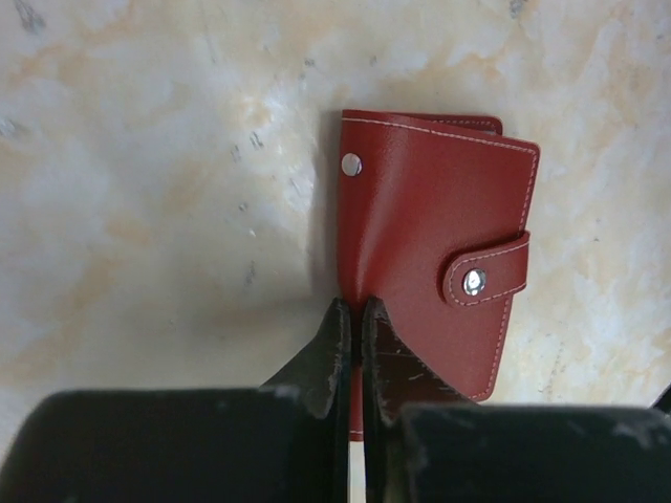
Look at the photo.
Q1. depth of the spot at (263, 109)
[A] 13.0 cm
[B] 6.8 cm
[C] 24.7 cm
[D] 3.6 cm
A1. A

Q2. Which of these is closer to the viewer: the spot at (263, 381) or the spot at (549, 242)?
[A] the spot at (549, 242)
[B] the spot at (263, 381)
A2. B

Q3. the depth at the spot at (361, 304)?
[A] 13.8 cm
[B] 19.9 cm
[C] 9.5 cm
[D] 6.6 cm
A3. A

